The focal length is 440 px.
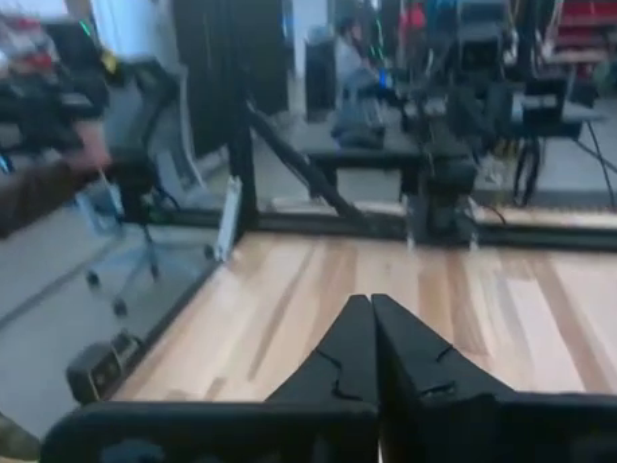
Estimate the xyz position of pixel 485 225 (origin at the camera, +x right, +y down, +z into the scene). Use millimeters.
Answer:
(326, -11, 791)

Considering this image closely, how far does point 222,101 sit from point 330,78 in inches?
45.53

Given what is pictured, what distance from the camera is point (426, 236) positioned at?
75.7 centimetres

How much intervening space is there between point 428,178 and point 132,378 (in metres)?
0.532

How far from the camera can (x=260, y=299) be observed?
63.1 centimetres

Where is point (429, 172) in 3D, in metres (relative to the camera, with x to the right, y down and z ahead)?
(0.202, -0.097, 0.723)

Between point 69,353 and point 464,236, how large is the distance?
5.532 feet

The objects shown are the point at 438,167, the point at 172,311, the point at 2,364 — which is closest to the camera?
the point at 172,311

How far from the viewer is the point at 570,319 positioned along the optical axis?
1.826 feet

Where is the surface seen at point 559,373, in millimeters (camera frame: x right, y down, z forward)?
(279, 157, 471)

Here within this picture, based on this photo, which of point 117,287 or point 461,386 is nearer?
point 461,386

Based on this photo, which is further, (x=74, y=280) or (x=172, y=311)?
(x=74, y=280)

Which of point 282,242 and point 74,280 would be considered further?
point 74,280

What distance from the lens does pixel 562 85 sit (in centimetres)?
49.3

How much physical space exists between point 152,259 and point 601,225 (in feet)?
6.882

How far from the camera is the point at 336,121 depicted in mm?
1323

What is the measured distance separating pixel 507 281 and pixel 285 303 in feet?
1.092

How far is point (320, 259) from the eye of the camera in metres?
0.735

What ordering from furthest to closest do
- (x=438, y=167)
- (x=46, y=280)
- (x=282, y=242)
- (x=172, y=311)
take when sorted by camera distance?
(x=46, y=280)
(x=282, y=242)
(x=438, y=167)
(x=172, y=311)

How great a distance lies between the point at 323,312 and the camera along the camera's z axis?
1.946 ft

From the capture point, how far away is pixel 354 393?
6.1 centimetres

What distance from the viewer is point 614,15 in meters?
4.467

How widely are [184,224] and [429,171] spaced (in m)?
0.491
